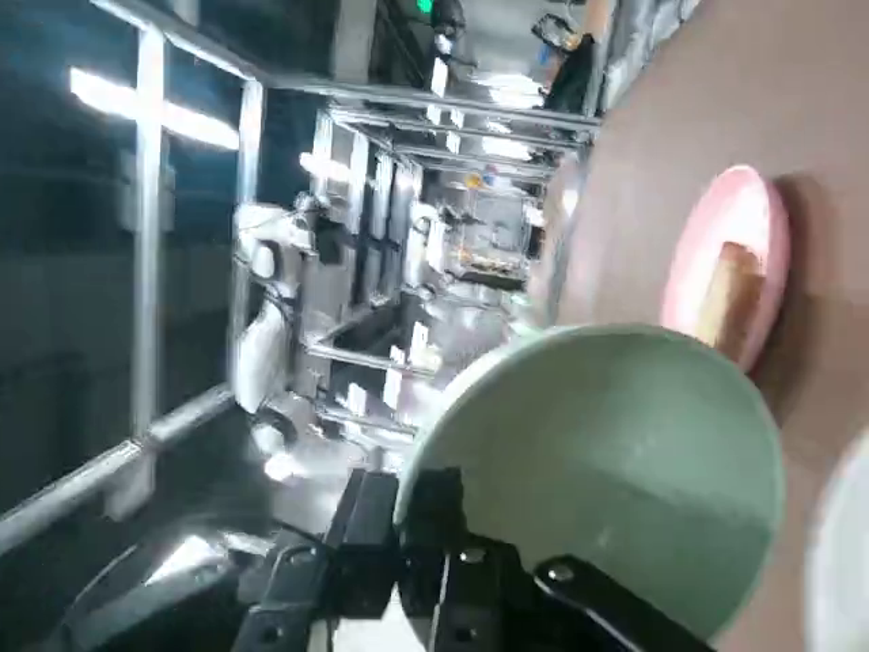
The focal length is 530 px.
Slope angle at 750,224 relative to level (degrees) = 6
